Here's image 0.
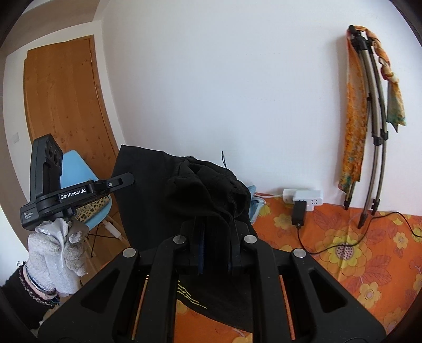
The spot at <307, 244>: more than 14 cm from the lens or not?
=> yes
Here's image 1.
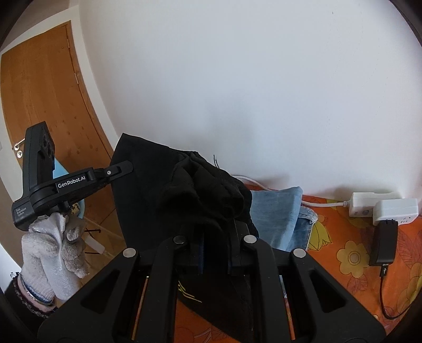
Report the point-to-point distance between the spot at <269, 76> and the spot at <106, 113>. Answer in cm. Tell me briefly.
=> Somewhere around 139.4 cm.
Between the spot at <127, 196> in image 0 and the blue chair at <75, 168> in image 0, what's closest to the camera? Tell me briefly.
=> The spot at <127, 196> in image 0 is closest.
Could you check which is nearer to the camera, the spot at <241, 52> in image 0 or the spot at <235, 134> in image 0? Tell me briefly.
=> That's the spot at <241, 52> in image 0.
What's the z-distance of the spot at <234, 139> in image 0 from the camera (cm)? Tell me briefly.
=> 60.0 cm from the camera.
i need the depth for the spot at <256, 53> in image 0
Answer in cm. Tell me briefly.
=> The depth is 39.1 cm.
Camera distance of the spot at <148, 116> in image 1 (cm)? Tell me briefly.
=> Estimated at 61.6 cm.
